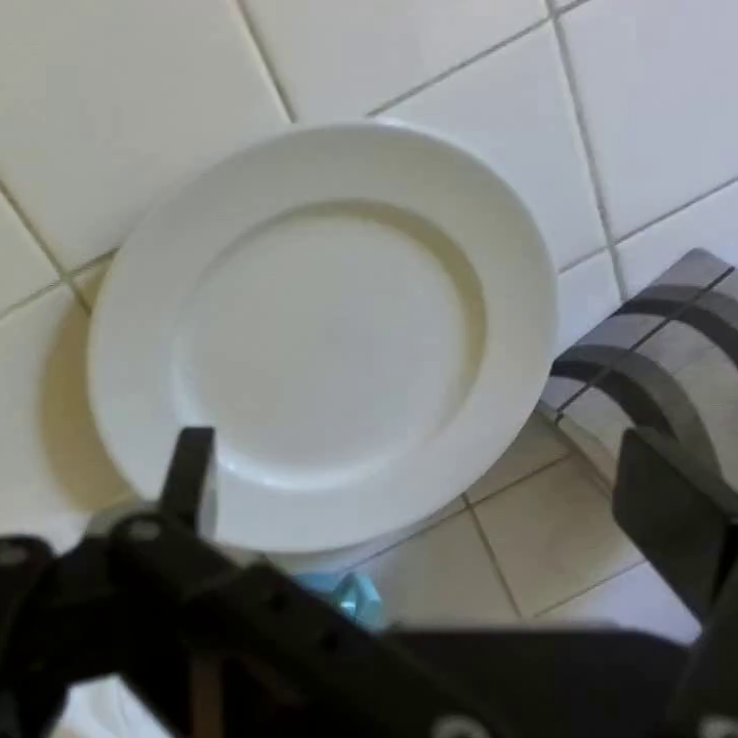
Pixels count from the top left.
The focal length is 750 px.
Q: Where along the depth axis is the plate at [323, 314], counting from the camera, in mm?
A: From the viewpoint of this photo, the plate at [323, 314] is 336 mm away.
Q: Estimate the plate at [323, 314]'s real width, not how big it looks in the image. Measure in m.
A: The width of the plate at [323, 314] is 0.209 m.
